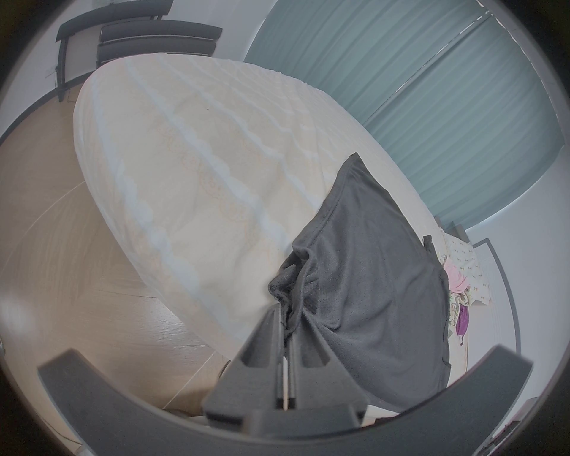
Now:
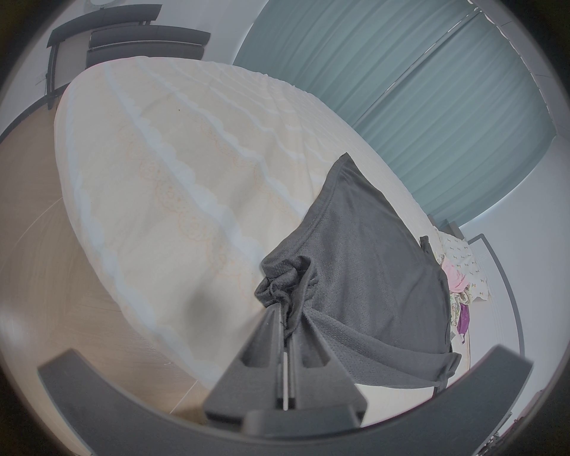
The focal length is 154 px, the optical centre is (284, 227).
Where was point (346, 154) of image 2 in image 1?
[356, 154]
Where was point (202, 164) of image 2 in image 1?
[234, 159]
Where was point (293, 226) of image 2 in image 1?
[309, 215]
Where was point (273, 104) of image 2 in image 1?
[288, 104]
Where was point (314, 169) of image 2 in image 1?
[326, 167]
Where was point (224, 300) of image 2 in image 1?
[257, 269]
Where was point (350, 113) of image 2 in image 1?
[361, 111]
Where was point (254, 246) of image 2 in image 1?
[279, 229]
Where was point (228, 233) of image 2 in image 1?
[259, 217]
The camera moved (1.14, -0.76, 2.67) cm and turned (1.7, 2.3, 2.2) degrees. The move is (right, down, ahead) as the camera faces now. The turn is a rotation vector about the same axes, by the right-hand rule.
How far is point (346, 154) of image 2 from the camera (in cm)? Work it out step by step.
Same point in image 1: (356, 154)
Lens distortion: too large to triangulate
Estimated depth ≈ 31.1 cm
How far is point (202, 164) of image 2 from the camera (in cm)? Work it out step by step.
Same point in image 1: (234, 159)
Lens distortion: too large to triangulate
Estimated depth ≈ 11.5 cm
